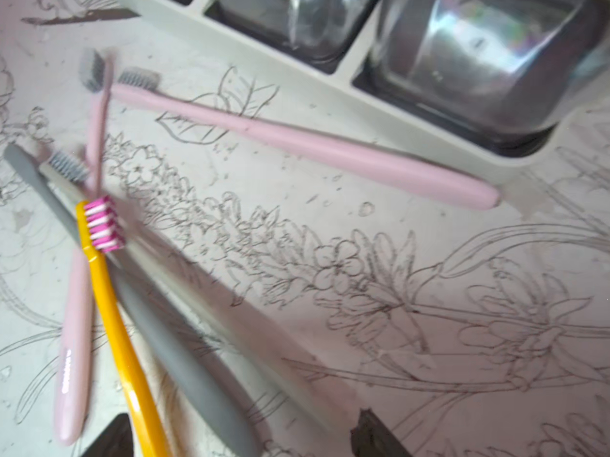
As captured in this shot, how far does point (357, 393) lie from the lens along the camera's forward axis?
13.7 centimetres

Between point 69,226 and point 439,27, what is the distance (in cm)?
17.8

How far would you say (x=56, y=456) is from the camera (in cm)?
12.9

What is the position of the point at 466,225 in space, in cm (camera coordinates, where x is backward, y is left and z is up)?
(-15.1, -6.4, 0.0)

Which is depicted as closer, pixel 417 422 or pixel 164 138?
pixel 417 422

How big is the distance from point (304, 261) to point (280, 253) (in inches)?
0.44

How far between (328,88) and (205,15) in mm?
71

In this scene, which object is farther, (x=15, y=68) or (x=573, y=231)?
(x=15, y=68)

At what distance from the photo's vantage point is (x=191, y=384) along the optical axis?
12.7 cm

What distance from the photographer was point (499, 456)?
0.437 ft

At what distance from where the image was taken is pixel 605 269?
147mm

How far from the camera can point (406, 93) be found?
0.484ft

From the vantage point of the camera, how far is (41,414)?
0.133 m

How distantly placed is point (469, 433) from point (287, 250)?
0.095 meters

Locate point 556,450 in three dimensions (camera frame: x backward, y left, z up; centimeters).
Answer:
(-13.4, -8.9, -7.6)

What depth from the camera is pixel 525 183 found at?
154mm

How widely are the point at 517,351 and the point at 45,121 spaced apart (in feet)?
0.815

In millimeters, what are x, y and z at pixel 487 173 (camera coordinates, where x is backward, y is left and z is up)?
(-148, -70, 20)

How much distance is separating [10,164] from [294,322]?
170 millimetres

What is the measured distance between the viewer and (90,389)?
0.136 meters

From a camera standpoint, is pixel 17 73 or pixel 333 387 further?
pixel 17 73
